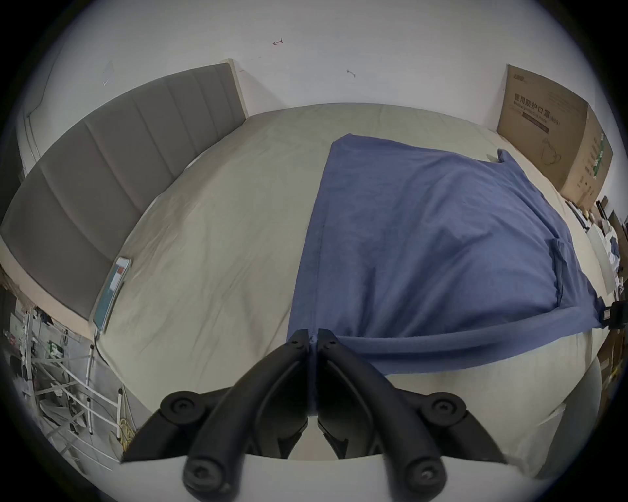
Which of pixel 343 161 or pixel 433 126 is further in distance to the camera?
pixel 433 126

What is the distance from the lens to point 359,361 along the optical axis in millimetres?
71

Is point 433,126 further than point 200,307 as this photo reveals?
Yes

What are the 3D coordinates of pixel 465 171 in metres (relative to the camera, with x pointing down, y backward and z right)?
(-0.146, -0.245, 0.275)

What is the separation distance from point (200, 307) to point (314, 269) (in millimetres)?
141

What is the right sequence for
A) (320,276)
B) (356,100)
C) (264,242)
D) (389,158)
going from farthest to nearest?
(356,100) → (389,158) → (264,242) → (320,276)

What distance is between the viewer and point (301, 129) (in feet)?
1.604

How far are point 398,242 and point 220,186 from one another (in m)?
0.350

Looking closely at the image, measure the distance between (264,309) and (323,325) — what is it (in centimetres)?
6.6

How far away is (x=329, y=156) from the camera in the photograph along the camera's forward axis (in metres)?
0.344

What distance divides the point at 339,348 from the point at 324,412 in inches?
1.63

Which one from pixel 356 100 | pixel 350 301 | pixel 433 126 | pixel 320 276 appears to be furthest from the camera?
pixel 356 100

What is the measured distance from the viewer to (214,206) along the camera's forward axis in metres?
0.302

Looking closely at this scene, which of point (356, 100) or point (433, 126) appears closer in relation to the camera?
point (433, 126)

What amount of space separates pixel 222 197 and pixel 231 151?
0.846ft

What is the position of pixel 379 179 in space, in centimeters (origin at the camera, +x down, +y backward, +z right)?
(-11.2, -26.1, 10.1)

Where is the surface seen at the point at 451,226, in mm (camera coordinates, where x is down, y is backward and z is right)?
(-30, -183, 165)

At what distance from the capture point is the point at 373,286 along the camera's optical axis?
0.164 meters

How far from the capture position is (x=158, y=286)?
0.208m

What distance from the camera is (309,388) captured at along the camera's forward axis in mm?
82

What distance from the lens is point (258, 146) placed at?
446 mm

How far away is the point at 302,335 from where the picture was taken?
0.324ft

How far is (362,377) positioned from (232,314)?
158mm
